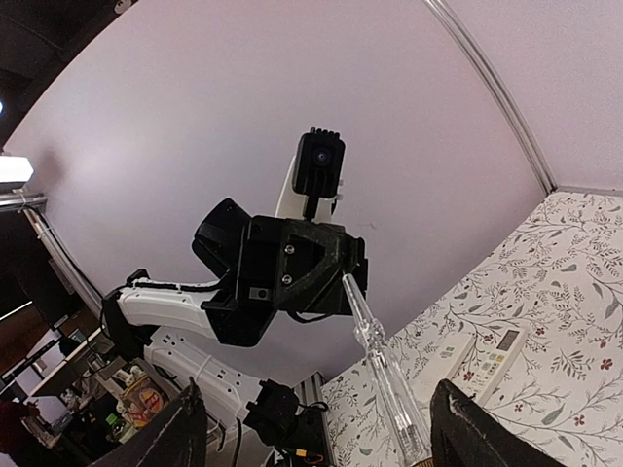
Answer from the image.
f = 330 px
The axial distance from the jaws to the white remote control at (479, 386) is nineteen centimetres.
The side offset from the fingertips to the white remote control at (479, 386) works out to twenty-three centimetres to the right.
